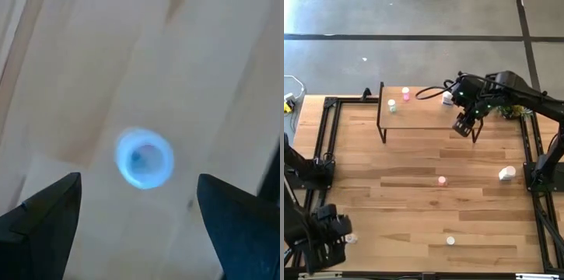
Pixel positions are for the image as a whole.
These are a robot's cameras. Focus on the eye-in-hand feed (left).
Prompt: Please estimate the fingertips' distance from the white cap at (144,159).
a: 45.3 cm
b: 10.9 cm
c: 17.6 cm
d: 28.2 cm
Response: b

